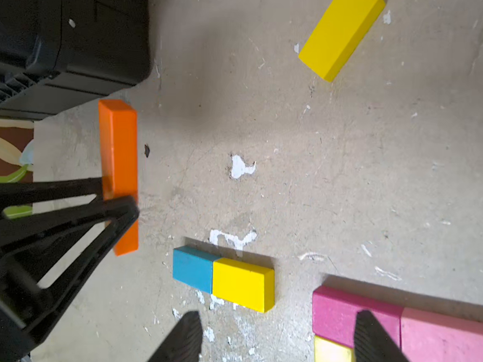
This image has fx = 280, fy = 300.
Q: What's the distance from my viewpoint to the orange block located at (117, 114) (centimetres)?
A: 16.0cm.
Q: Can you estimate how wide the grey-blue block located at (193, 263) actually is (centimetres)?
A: 3.4cm.
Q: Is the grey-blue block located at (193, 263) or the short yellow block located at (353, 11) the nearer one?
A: The short yellow block.
